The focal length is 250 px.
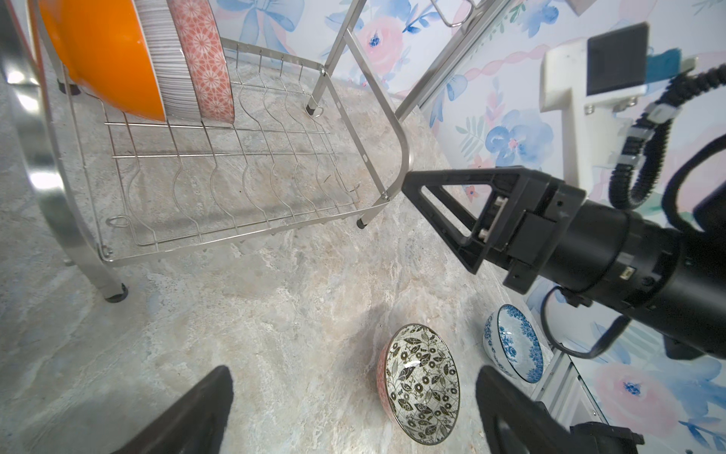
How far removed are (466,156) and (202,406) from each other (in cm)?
78.9

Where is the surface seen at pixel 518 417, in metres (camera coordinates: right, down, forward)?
(0.047, 0.050, 0.073)

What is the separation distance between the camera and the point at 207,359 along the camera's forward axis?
24.7 centimetres

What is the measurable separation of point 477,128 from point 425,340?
58.3 centimetres

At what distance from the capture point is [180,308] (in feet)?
0.829

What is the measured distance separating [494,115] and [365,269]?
1.798ft

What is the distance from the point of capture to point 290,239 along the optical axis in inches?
13.70

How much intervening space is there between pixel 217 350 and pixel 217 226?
0.428 ft

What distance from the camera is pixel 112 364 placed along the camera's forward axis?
0.213m

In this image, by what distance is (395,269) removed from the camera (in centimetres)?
43.0

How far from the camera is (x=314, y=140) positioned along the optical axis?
458 mm

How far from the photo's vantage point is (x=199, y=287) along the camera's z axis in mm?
269

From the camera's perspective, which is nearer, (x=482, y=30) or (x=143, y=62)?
(x=143, y=62)

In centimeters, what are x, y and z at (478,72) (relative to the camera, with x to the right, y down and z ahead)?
(32.2, -39.9, 67.5)

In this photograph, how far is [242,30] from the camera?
447mm

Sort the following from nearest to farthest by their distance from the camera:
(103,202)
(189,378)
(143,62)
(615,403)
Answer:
1. (143,62)
2. (189,378)
3. (103,202)
4. (615,403)

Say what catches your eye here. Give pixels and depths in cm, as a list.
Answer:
- orange bowl (105,59): 19.5 cm
